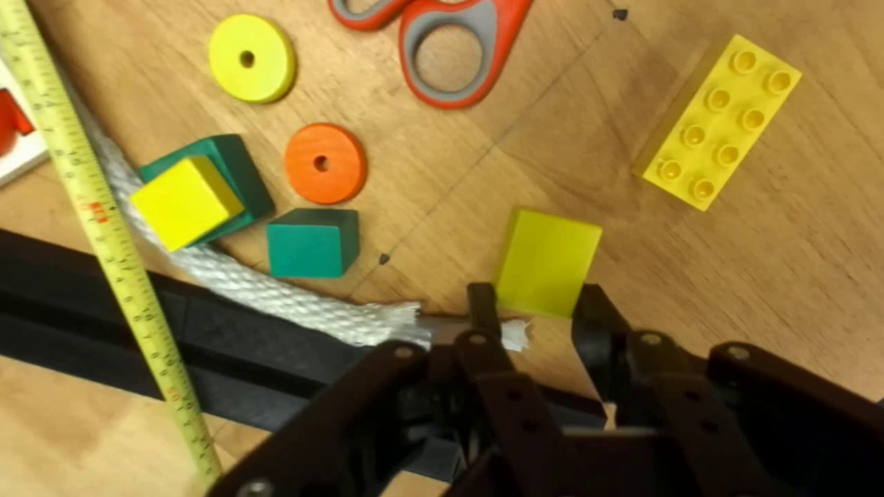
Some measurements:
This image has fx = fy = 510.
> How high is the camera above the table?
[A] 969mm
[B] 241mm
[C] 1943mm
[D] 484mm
B
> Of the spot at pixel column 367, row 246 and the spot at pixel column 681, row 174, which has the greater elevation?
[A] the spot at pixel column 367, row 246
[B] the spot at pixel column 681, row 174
B
